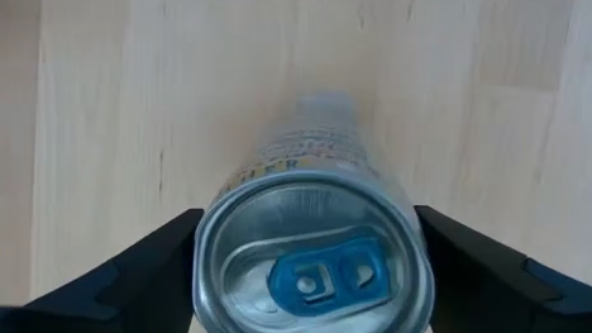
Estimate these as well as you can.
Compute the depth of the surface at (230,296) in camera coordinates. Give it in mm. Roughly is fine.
Roughly 93 mm
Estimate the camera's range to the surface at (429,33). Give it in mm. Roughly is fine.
Roughly 220 mm
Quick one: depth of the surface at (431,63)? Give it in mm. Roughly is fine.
Roughly 223 mm
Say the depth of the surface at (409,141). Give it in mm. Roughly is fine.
Roughly 228 mm
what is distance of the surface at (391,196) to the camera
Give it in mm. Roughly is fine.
Roughly 94 mm
